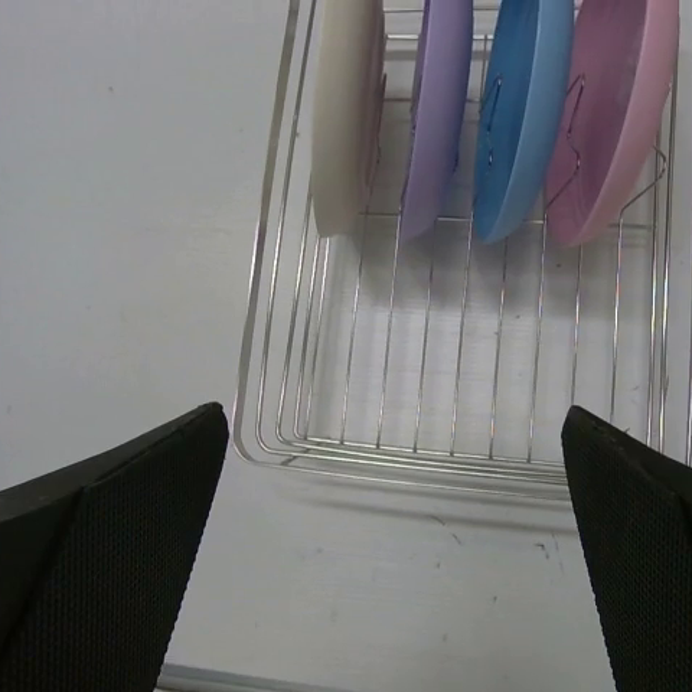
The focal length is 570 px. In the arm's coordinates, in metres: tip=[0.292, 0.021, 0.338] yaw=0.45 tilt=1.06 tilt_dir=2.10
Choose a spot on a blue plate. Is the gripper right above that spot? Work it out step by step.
Blue plate: pixel (534, 36)
Where the gripper would land: (466, 440)
Error right in the picture ≈ 0.049 m
Error up in the picture ≈ 0.210 m
Picture right, in the arm's axes = (cos(yaw), sin(yaw)) = (cos(0.45), sin(0.45)) = (0.900, 0.435)
Picture up, in the arm's axes = (-sin(yaw), cos(yaw)) = (-0.435, 0.900)
Move = error right · picture right + error up · picture up = 0.049 · (0.900, 0.435) + 0.210 · (-0.435, 0.900) = (-0.047, 0.210) m
Goal = tip + move = (0.292, 0.021) + (-0.047, 0.210) = (0.245, 0.231) m
Distance to move = √((-0.047)² + 0.210²) = 0.215 m
Lined up (within 0.02 m)? 0.215 ≥ 0.02, so no
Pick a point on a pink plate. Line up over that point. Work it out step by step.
Pink plate: pixel (629, 94)
Where the gripper would land: (466, 440)
Error right in the picture ≈ 0.099 m
Error up in the picture ≈ 0.177 m
Picture right, in the arm's axes = (cos(yaw), sin(yaw)) = (cos(0.45), sin(0.45)) = (0.900, 0.435)
Picture up, in the arm's axes = (-sin(yaw), cos(yaw)) = (-0.435, 0.900)
Move = error right · picture right + error up · picture up = 0.099 · (0.900, 0.435) + 0.177 · (-0.435, 0.900) = (0.012, 0.202) m
Goal = tip + move = (0.292, 0.021) + (0.012, 0.202) = (0.304, 0.223) m
Distance to move = √(0.012² + 0.202²) = 0.202 m
Lined up before moving (within 0.02 m)? 0.202 ≥ 0.02, so no
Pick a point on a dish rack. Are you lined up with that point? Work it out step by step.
Dish rack: pixel (427, 361)
Where the gripper would land: (466, 440)
Error right in the picture ≈ -0.032 m
Error up in the picture ≈ 0.067 m
Picture right, in the arm's axes = (cos(yaw), sin(yaw)) = (cos(0.45), sin(0.45)) = (0.900, 0.435)
Picture up, in the arm's axes = (-sin(yaw), cos(yaw)) = (-0.435, 0.900)
Move = error right · picture right + error up · picture up = -0.032 · (0.900, 0.435) + 0.067 · (-0.435, 0.900) = (-0.058, 0.046) m
Goal = tip + move = (0.292, 0.021) + (-0.058, 0.046) = (0.234, 0.067) m
Distance to move = √((-0.058)² + 0.046²) = 0.074 m
Lined up (within 0.02 m)? 0.074 ≥ 0.02, so no
